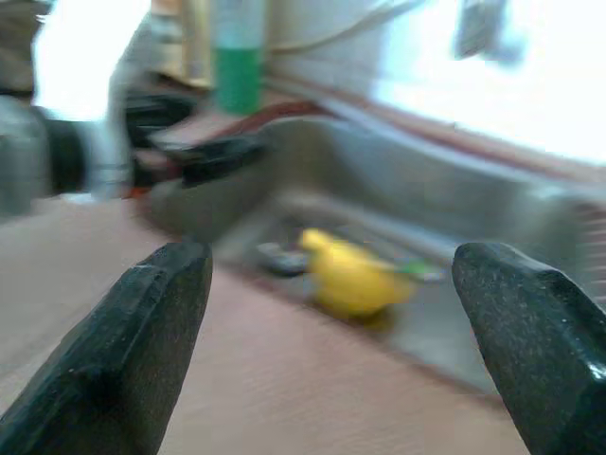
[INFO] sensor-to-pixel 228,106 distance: 480 millimeters.
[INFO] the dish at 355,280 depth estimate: 429 millimeters.
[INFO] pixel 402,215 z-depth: 546 millimeters.
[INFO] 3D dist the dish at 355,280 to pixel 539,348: 364 millimeters.
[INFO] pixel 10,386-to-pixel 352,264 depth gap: 250 millimeters.
